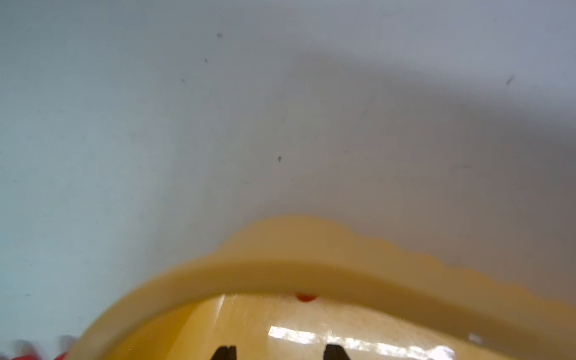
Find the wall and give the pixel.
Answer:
(306, 278)

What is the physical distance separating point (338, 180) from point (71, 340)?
0.138 meters

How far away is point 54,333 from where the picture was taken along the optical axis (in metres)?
0.126

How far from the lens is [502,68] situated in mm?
94

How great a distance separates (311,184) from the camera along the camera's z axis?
0.105 m

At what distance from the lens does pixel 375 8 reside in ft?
0.308

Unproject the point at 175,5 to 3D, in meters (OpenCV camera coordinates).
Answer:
(-0.038, -0.054, 0.098)

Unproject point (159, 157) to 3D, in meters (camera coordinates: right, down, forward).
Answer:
(-0.048, -0.008, 0.107)

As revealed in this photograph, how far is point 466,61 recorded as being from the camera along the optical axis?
0.309 ft

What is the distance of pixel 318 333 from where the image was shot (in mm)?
115

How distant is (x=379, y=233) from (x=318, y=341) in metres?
0.050

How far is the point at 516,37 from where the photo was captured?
9.2 cm

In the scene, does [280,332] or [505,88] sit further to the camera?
[280,332]

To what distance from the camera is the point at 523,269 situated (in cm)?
10.4
